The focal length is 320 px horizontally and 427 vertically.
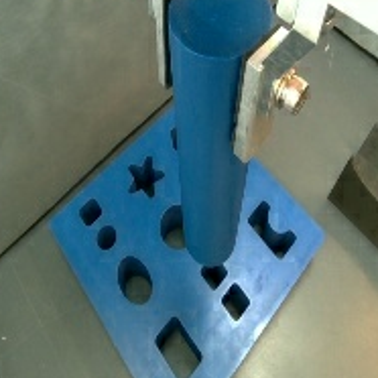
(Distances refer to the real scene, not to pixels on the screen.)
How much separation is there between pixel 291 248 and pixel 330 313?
0.08 metres

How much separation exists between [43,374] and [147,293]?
12.8 cm

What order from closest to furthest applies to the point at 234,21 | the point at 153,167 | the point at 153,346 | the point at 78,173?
the point at 234,21, the point at 153,346, the point at 153,167, the point at 78,173

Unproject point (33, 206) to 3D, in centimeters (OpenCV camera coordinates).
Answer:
(-20.0, 1.7, 41.1)

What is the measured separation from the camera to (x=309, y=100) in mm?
510

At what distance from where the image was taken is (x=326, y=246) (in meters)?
0.41

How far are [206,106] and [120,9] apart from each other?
36.6cm

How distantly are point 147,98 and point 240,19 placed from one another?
1.218ft

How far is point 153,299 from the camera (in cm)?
33.6

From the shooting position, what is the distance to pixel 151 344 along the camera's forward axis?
319 mm

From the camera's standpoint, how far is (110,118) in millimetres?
448

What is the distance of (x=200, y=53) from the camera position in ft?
0.36

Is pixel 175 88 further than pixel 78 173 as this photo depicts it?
No

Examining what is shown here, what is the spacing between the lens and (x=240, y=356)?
0.31 meters

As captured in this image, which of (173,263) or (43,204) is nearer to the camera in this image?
(173,263)

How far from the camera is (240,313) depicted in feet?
1.22

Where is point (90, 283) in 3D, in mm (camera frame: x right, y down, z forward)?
(-105, 75, 342)
